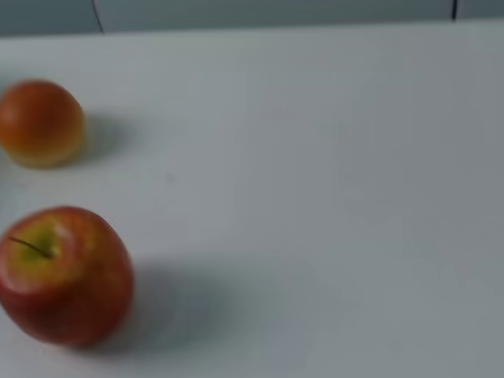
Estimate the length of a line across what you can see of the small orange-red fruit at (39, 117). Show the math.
Actual size ≈ 6.3 cm
Opposite edges: (39, 80), (39, 167)
Size in the image = 167 − 80 = 87 px
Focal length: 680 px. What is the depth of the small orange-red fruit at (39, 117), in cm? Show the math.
Depth = focal length × actual size ÷ size in the image = 680 × 6.3 ÷ 87 = 49.2 cm
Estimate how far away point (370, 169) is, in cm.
51.0
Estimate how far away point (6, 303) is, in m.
0.388
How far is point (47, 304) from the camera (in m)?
0.387
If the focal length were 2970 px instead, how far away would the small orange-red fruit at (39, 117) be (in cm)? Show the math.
Depth = focal length × actual size ÷ size in the image = 2970 × 6.3 ÷ 87 = 215.1 cm
